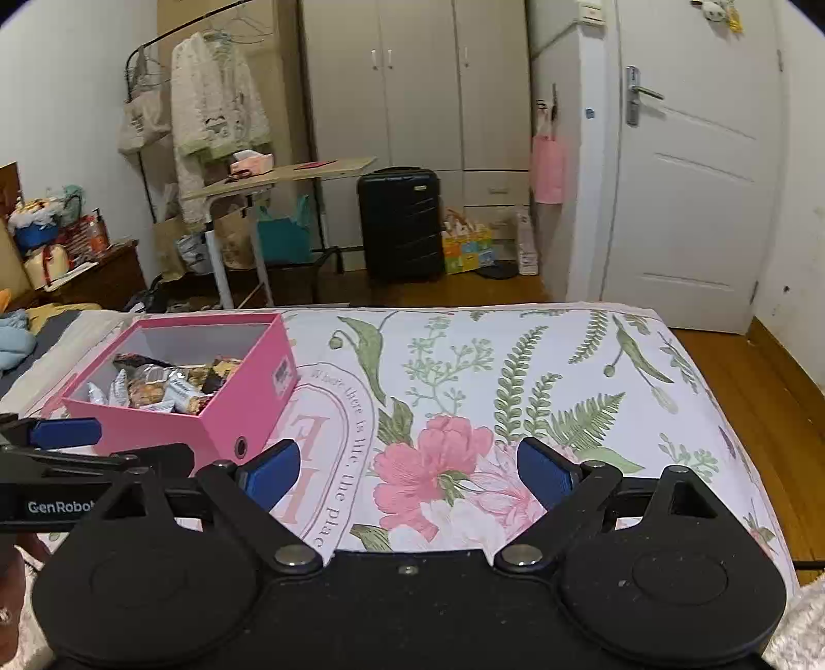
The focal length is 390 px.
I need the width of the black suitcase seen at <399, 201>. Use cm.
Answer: Approximately 35.9 cm.
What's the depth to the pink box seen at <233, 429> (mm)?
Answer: Approximately 374 mm.
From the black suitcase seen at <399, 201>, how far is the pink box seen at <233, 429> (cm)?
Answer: Approximately 144.6 cm.
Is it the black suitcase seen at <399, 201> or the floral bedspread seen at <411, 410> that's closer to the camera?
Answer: The floral bedspread.
